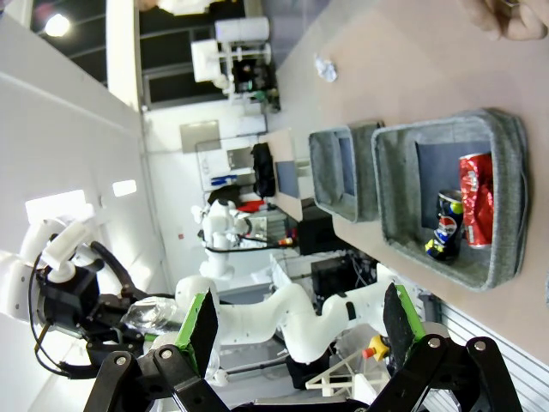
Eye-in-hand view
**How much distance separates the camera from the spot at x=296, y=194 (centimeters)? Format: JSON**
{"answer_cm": 203}

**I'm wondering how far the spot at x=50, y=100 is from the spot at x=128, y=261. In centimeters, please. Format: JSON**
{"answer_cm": 231}

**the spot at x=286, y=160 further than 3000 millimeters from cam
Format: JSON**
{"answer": false}

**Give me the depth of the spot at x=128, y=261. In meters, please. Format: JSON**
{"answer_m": 3.83}

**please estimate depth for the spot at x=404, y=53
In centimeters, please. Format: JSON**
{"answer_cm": 50}

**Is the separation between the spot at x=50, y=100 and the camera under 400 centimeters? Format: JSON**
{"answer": true}

